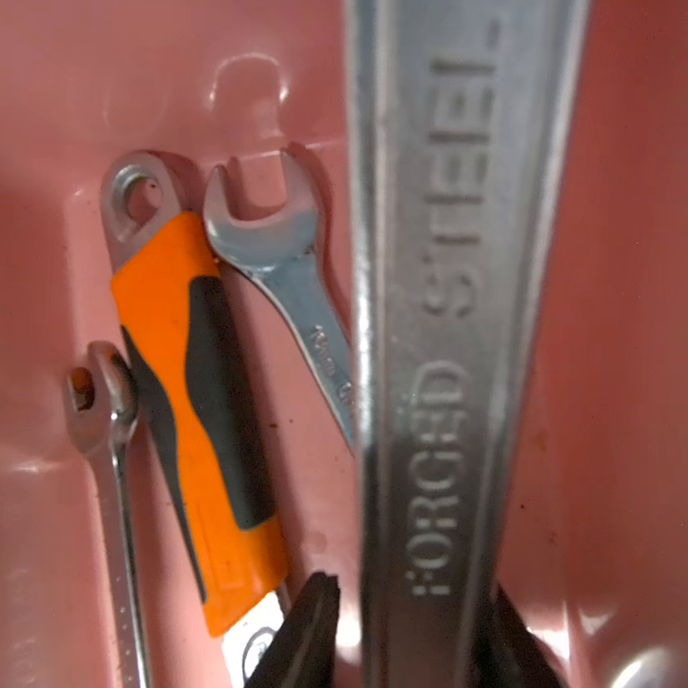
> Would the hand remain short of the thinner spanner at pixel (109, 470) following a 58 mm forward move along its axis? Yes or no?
no
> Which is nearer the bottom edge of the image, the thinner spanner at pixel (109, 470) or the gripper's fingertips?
the gripper's fingertips
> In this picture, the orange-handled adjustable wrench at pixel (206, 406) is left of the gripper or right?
left
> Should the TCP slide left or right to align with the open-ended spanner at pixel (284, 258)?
left
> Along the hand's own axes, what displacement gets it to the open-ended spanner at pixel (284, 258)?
left: 31 mm, up: 58 mm, forward: 56 mm
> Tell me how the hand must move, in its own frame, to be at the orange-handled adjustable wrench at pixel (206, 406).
left: 50 mm, up: 27 mm, forward: 32 mm
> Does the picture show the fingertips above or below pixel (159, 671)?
above
